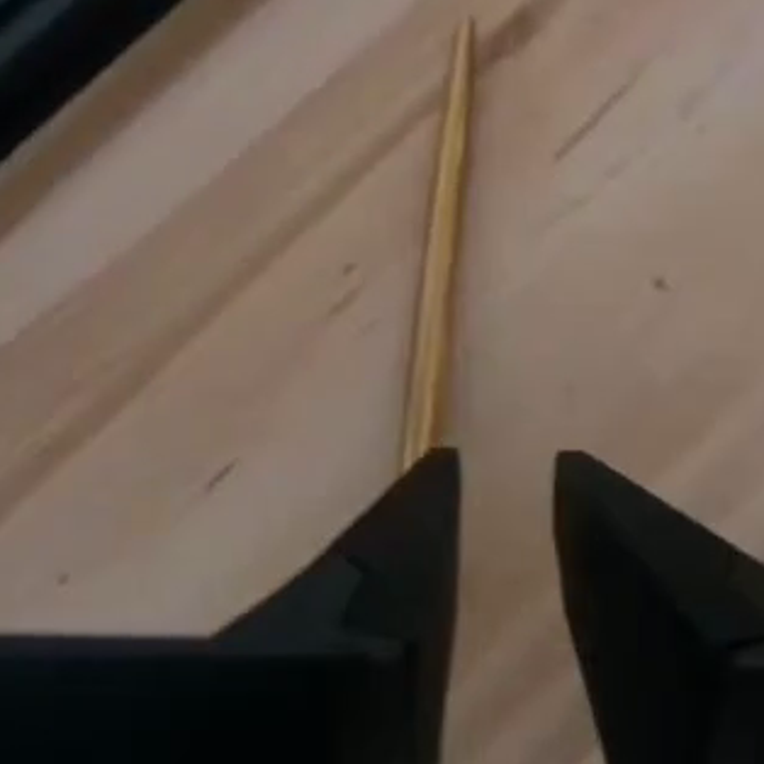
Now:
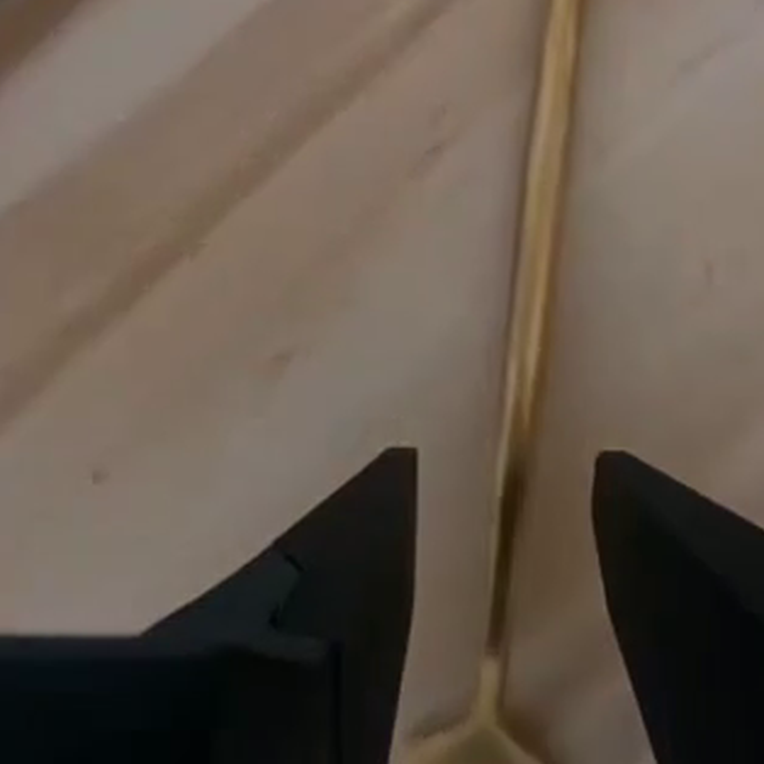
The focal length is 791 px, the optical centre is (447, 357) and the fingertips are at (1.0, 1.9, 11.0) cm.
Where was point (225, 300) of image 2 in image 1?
[174, 425]
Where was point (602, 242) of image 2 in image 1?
[482, 372]
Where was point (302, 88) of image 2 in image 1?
[236, 251]
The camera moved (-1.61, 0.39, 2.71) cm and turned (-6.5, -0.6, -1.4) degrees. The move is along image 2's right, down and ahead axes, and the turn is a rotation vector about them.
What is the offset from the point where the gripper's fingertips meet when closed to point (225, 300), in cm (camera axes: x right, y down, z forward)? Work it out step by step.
In image 1: (174, 425)
Lens distortion: small
Without the rotation = (174, 425) rotated by (6.5, 0.6, 1.4) degrees = (184, 328)
Disparity in x = 184 - 225 = -41 px
Pixels from centre = 184 - 447 = -263 px
Depth = (focal length · move right - pixels from centre · move ahead) / disparity = (791 · (-1.61) - (-263) · 2.71) / (-41) = (-1273.51 - (-712.73)) / (-41) = -560.78 / (-41) = 13.7 cm
Right of the camera = (x - centre x) · depth / focal length = (225 - 447) · 13.7 / 791 = -3.8 cm
Down from the camera = (y - centre y) · depth / focal length = (300 - 357) · 13.7 / 791 = -1.0 cm
From the fingertips = (right, down, depth) - fingertips = (-3.8, -1.0, 13.7) - (1.0, 1.9, 11.0) = (-4.8, -2.9, 2.7) cm
Between the fingers? no
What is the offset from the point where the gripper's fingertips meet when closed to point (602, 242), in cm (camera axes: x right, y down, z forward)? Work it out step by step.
In image 1: (482, 372)
Lens distortion: small
Without the rotation = (482, 372) rotated by (6.5, 0.6, 1.4) degrees = (491, 283)
Disparity in x = 491 - 602 = -111 px
Pixels from centre = 491 - 447 = 44 px
Depth = (focal length · move right - pixels from centre · move ahead) / disparity = (791 · (-1.61) - 44 · 2.71) / (-111) = (-1273.51 - 119.24) / (-111) = -1392.75 / (-111) = 12.5 cm
Right of the camera = (x - centre x) · depth / focal length = (602 - 447) · 12.5 / 791 = 2.4 cm
Down from the camera = (y - centre y) · depth / focal length = (242 - 357) · 12.5 / 791 = -1.8 cm
From the fingertips = (right, down, depth) - fingertips = (2.4, -1.8, 12.5) - (1.0, 1.9, 11.0) = (1.4, -3.7, 1.5) cm
Between the fingers? no
